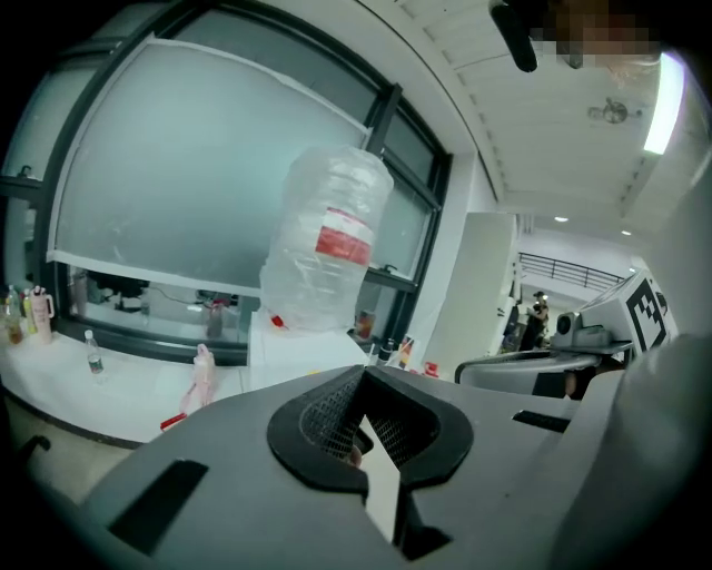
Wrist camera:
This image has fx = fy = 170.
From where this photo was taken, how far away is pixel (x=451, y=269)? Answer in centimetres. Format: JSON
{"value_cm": 130.5}
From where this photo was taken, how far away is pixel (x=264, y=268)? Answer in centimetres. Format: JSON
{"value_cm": 39.4}
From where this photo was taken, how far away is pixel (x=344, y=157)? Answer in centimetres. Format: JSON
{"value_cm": 30.8}
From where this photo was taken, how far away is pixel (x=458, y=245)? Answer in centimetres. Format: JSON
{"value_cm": 128.2}
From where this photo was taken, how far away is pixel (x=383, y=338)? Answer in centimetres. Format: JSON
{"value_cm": 163.2}
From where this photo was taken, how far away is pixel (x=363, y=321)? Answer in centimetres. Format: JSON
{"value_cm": 167.7}
